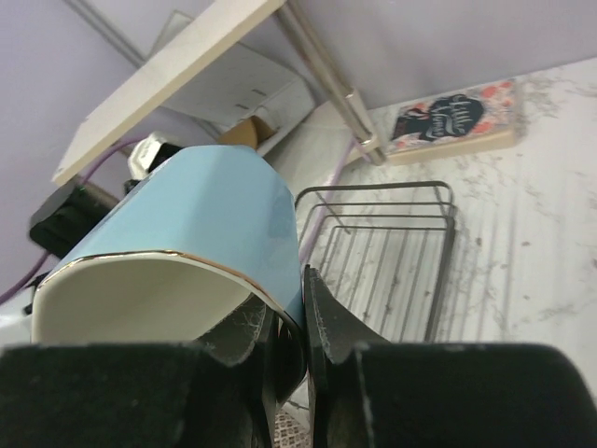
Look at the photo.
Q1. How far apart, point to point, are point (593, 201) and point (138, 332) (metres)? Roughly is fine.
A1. roughly 0.53 metres

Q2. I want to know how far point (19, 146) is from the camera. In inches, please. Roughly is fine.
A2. Estimated at 28 inches.

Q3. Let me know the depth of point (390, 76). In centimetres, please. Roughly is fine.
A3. The depth is 70 centimetres.

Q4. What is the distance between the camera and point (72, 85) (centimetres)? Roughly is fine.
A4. I'd estimate 78 centimetres.

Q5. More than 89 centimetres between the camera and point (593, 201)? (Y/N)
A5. N

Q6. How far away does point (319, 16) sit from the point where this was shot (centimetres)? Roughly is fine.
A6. Approximately 65 centimetres.

